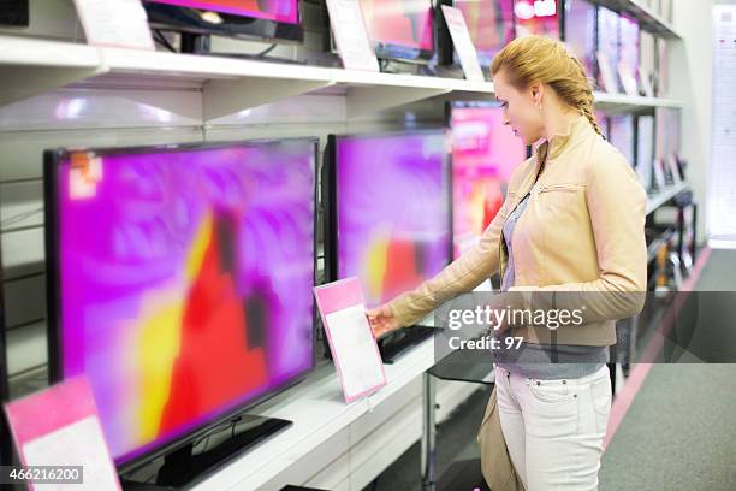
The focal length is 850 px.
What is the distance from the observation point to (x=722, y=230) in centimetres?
916

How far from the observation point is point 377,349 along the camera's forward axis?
6.67 ft

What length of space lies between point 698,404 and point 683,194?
364 centimetres

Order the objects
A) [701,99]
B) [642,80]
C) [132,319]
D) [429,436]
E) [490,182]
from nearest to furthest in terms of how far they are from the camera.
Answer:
[132,319]
[429,436]
[490,182]
[642,80]
[701,99]

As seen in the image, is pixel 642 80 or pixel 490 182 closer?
pixel 490 182

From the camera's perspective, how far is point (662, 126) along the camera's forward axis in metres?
7.45

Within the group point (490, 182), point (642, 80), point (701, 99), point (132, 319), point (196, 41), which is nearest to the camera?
point (132, 319)

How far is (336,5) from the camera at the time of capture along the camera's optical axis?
204 centimetres

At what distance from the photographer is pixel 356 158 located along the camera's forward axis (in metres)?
2.23

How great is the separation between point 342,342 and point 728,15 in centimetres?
829

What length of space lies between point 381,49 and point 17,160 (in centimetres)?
130

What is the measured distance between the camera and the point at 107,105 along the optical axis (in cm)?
175

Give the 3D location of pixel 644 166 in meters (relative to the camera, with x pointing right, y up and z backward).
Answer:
(2.10, 0.60, -6.46)

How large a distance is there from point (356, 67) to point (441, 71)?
1349mm

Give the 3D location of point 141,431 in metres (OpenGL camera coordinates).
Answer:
(-0.39, -0.32, -1.48)

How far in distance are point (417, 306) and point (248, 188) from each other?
0.58 m

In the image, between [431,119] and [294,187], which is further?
[431,119]

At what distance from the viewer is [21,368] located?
1582mm

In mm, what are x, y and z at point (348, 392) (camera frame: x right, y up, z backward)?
(-45, -333, -1918)

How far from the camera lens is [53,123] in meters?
1.61

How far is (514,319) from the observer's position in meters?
1.85

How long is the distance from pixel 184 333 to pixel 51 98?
51 centimetres

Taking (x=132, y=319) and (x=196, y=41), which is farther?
(x=196, y=41)
